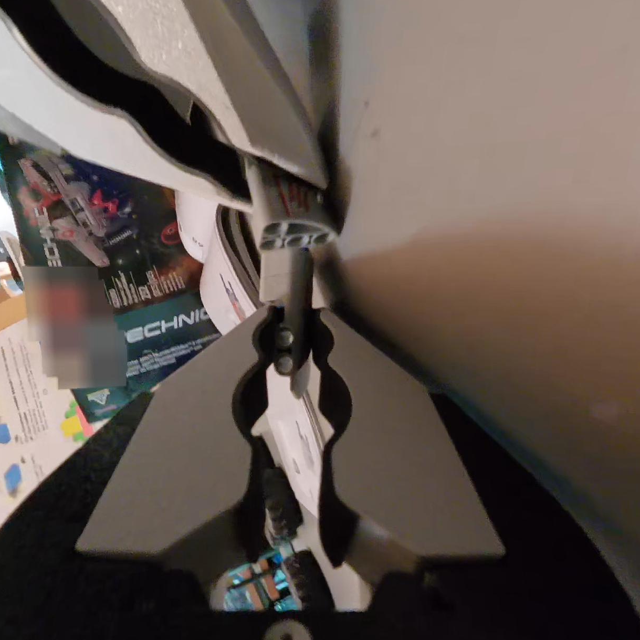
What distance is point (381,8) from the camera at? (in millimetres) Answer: 86 mm
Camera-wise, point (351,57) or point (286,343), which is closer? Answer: point (351,57)
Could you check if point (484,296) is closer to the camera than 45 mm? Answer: no
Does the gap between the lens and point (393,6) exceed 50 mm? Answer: yes
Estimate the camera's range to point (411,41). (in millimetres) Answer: 82 mm
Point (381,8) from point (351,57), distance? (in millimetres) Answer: 14 mm
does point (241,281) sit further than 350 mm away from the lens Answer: no
